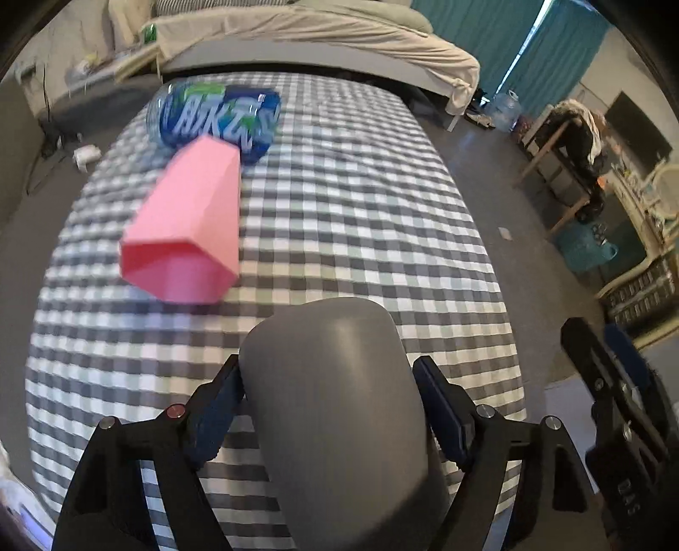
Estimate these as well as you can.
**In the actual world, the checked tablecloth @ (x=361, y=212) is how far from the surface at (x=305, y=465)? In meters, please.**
Approximately 0.178 meters.

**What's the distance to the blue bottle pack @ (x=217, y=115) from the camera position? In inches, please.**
It's about 5.9 inches away.

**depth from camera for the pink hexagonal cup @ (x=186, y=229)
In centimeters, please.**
About 9.6 centimeters from the camera.

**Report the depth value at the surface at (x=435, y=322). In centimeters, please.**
That's 16.9 centimeters.

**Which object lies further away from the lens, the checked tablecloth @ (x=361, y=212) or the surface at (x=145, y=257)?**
The checked tablecloth @ (x=361, y=212), it's more distant.

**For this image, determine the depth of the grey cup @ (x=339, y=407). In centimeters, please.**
Roughly 7.1 centimeters from the viewpoint.

